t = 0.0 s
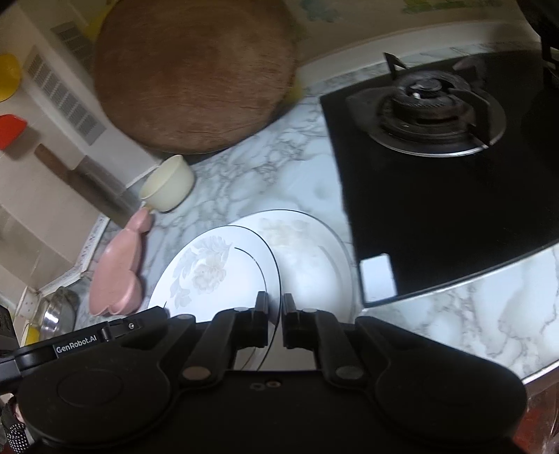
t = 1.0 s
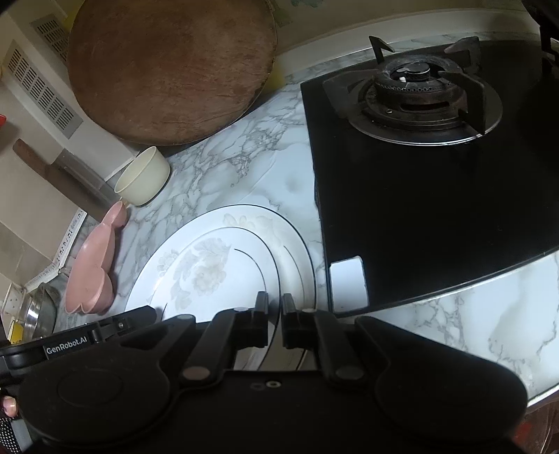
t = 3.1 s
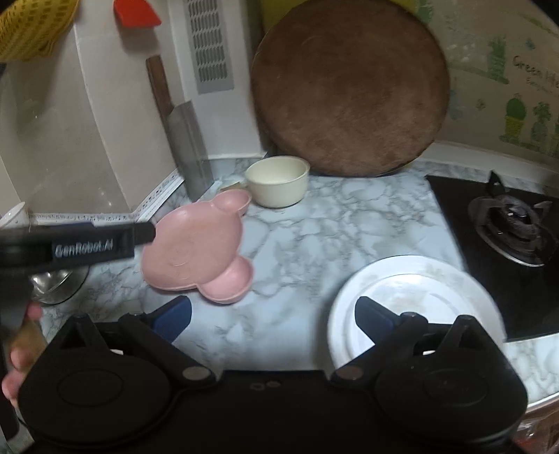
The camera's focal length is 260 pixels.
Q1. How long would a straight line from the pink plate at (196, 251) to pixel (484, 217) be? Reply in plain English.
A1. Straight line: 46.7 centimeters.

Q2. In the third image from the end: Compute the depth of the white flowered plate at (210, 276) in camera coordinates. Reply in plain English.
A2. Close to 19.7 centimeters.

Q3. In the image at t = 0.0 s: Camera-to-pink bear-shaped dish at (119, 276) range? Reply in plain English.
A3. 41.7 centimeters from the camera.

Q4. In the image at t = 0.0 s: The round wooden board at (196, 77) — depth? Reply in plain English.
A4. Roughly 36.1 centimeters from the viewpoint.

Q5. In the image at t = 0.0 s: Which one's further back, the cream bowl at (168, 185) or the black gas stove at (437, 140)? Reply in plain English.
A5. The cream bowl, I'd say.

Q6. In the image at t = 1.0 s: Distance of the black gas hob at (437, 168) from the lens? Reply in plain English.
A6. It's roughly 18.2 centimeters from the lens.

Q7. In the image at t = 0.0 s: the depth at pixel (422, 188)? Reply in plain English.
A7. 21.3 centimeters from the camera.

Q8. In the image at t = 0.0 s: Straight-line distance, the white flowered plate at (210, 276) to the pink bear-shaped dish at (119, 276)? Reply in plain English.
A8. Best guess: 32.6 centimeters.

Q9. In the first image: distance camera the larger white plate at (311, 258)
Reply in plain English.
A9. I'd estimate 21.4 centimeters.

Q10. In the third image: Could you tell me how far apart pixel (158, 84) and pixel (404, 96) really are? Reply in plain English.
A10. Estimated: 42.2 centimeters.

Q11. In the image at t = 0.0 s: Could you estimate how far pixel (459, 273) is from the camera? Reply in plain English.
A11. Somewhere near 15.6 centimeters.

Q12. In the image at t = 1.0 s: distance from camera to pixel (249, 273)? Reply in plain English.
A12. About 19.3 centimeters.

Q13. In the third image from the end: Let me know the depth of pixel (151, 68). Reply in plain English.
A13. Around 33.2 centimeters.

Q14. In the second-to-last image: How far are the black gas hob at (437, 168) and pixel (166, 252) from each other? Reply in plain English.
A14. 26.5 centimeters

